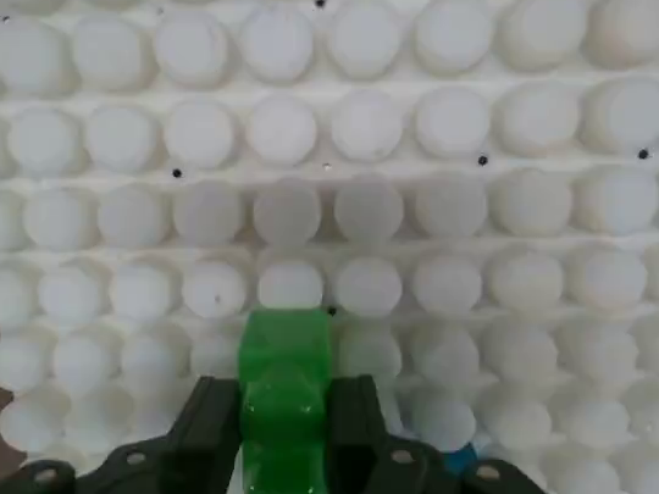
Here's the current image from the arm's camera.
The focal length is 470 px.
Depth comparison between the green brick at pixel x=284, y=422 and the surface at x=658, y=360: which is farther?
The surface at x=658, y=360 is farther.
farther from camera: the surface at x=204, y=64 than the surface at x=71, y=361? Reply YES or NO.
NO
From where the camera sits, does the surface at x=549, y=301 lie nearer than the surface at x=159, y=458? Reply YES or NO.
NO
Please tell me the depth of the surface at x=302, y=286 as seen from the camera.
About 19.0 centimetres from the camera.
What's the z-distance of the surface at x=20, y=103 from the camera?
Roughly 18.6 centimetres.
